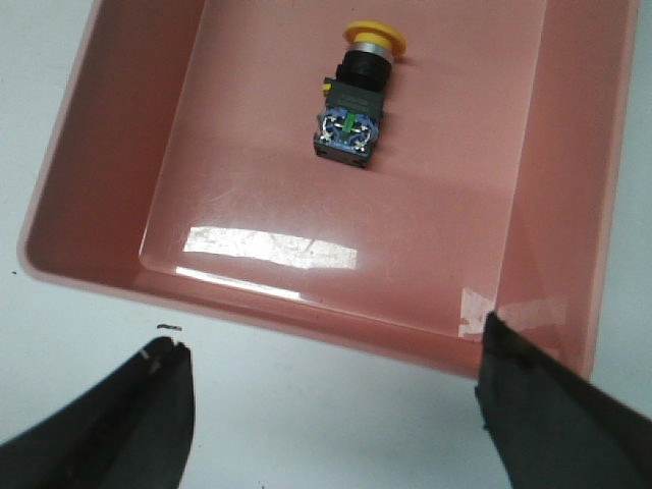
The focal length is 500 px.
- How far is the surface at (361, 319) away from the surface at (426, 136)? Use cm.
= 12.2
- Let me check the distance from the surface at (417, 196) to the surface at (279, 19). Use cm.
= 14.7
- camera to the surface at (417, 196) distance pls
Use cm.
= 31.1
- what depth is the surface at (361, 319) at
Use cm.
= 29.8
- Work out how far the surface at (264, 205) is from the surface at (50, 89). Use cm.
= 16.3
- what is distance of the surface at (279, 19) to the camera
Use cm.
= 33.2
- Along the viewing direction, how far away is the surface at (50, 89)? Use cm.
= 33.1
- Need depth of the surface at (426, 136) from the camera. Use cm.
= 31.8
